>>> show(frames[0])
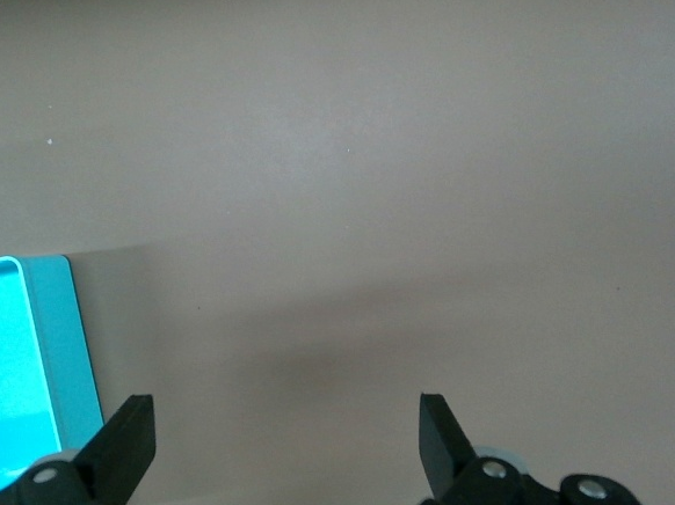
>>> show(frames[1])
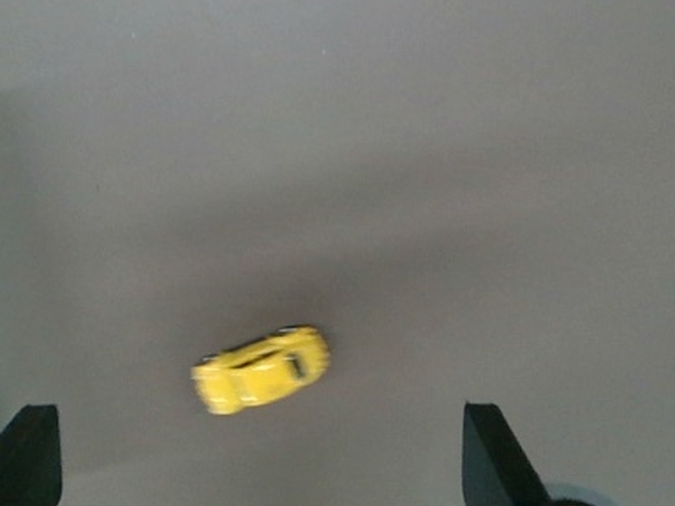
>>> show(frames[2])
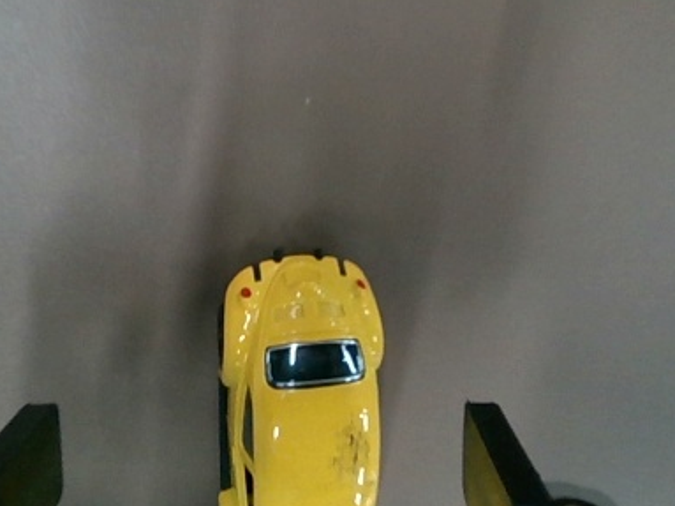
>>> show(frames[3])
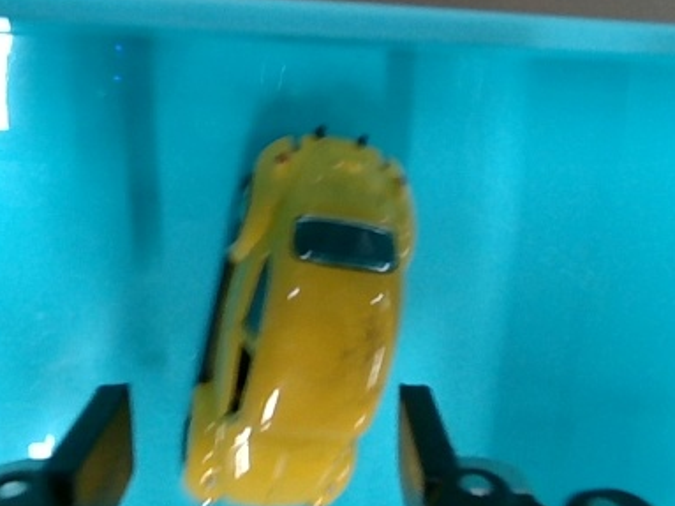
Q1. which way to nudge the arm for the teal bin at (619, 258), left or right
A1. Right

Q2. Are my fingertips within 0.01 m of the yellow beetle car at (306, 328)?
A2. Nope

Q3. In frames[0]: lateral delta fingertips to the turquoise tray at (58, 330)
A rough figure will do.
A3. 0.28 m left

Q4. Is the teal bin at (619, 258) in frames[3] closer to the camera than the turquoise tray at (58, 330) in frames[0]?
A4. Yep

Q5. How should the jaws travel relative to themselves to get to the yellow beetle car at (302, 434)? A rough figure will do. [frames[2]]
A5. 0.01 m right, then 0.01 m down, then 0.00 m forward

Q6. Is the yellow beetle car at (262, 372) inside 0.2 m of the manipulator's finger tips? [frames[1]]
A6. Nope

